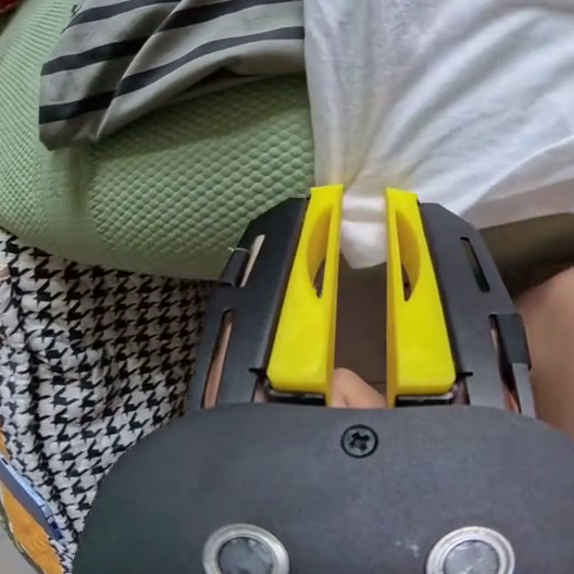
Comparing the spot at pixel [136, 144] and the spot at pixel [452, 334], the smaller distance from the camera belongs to the spot at pixel [452, 334].
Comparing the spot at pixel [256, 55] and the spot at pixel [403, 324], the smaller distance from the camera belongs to the spot at pixel [403, 324].
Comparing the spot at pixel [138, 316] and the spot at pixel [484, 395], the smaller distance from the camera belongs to the spot at pixel [484, 395].
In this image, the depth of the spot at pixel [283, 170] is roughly 6.8 inches.
